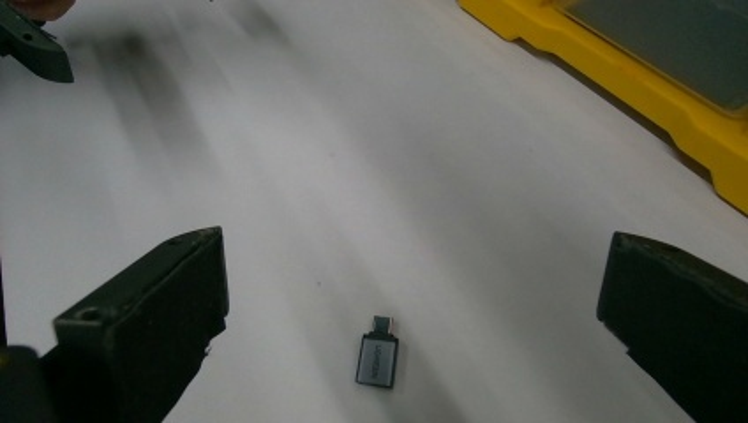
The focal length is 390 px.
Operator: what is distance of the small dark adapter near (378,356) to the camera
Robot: 15 centimeters
